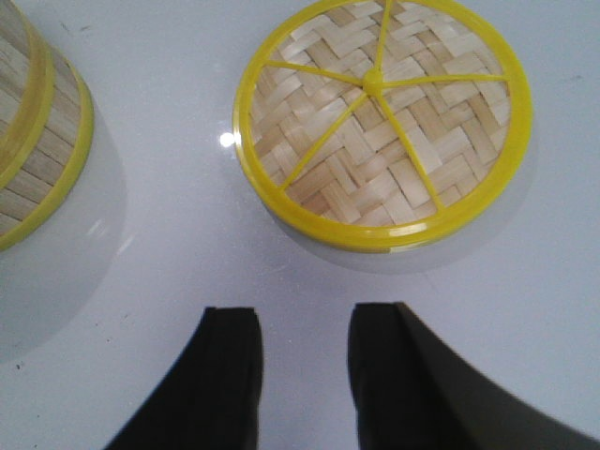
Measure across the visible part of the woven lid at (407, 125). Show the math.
Actual span ≈ 21.6 cm
Endpoints: (234, 125), (530, 125)
Span in the image = 530 - 234 = 296 px
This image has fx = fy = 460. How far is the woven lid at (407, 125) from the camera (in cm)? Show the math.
Depth = focal length * actual span / span in the image = 460 * 21.6 / 296 = 33.6 cm
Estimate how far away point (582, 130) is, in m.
0.340
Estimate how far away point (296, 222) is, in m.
0.331
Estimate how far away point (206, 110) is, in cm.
39.6
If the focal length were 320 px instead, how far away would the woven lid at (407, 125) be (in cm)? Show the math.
Depth = focal length * actual span / span in the image = 320 * 21.6 / 296 = 23.4 cm
